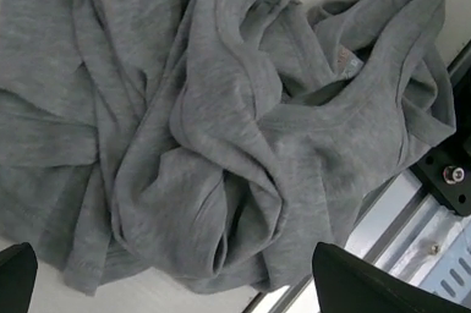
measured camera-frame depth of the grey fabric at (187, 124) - 0.22 m
